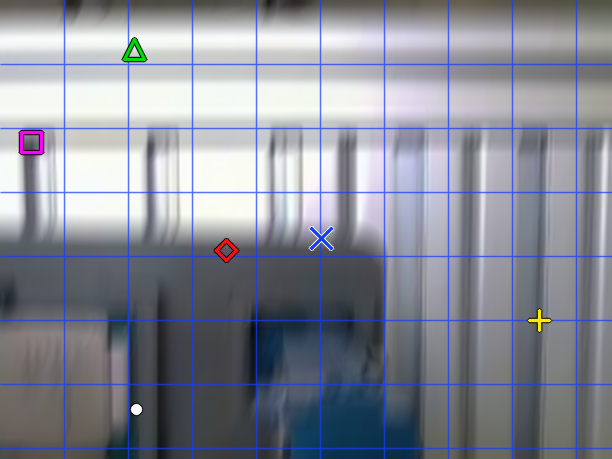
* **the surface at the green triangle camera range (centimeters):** 24.9
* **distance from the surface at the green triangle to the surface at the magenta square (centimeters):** 4.5
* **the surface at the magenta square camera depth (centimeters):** 24.9
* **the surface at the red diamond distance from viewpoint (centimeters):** 24.6
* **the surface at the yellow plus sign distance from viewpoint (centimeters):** 26.0
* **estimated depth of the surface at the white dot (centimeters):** 23.4
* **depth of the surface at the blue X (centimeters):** 24.8
